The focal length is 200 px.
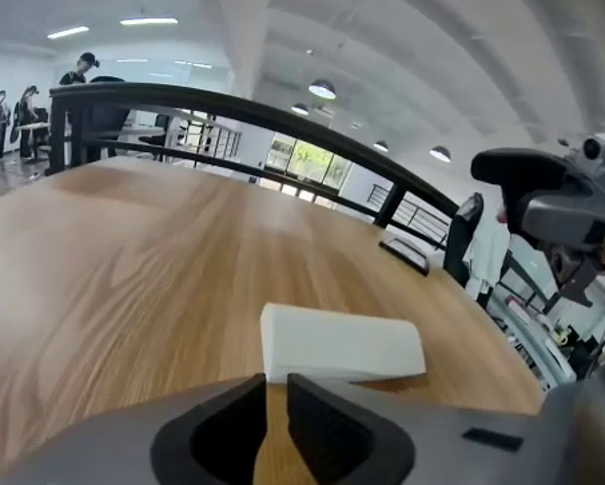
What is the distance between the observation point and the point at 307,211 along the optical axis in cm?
57.6

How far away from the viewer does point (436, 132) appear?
201.37 inches

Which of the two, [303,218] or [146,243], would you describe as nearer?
[146,243]

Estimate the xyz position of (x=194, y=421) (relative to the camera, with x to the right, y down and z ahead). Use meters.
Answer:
(-0.035, 0.059, 0.045)

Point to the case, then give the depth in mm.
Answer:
(339,342), 150 mm

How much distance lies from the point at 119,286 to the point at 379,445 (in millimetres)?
206

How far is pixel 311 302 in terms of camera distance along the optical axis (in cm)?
22.0

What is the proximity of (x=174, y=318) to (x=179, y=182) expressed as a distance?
41.1cm

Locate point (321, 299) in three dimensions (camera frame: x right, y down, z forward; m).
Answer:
(0.023, 0.067, 0.231)

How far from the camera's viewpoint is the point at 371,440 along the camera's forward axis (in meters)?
0.04

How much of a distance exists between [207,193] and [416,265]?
0.56 m

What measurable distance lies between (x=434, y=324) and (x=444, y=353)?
68mm

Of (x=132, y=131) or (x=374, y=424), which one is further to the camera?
(x=132, y=131)

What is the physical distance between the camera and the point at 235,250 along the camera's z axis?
25.6 centimetres

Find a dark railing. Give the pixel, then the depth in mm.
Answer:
(247, 120), 676 mm

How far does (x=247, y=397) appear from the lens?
75mm

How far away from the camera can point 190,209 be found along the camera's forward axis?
1.041 feet

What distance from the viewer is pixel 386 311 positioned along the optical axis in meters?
0.26

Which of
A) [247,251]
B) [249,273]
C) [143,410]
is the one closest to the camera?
[143,410]
